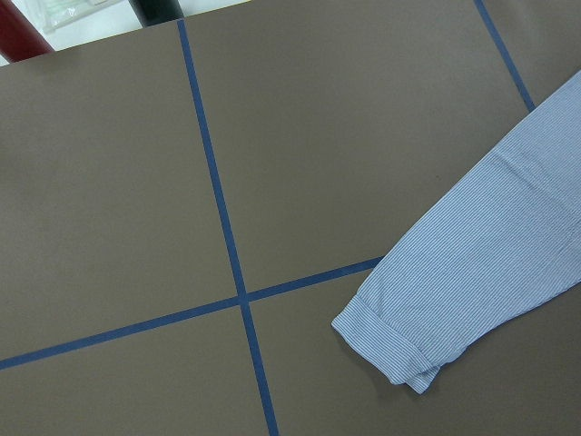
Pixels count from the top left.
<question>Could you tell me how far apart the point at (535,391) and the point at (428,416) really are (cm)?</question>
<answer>Somewhere around 11.3 centimeters.</answer>
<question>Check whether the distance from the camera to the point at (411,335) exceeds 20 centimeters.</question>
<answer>yes</answer>
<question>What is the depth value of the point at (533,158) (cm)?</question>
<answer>About 50.2 centimeters.</answer>
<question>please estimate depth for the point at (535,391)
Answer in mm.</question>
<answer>Close to 434 millimeters.</answer>
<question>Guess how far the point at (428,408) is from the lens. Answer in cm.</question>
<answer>That's 43.6 centimeters.</answer>
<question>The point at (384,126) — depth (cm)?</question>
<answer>Its depth is about 52.7 centimeters.</answer>
